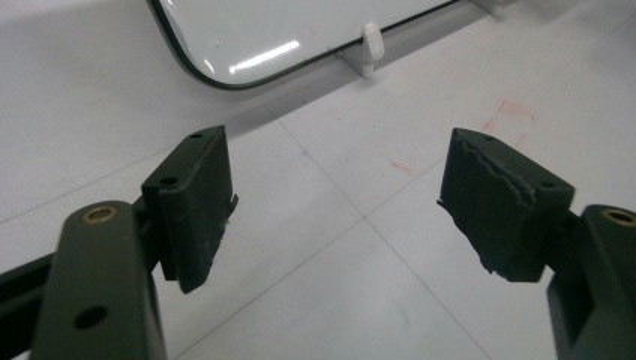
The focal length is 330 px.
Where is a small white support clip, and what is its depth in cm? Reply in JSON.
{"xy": [360, 56], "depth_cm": 21.7}
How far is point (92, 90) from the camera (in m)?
0.188
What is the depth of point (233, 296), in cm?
14.2
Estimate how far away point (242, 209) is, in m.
0.164
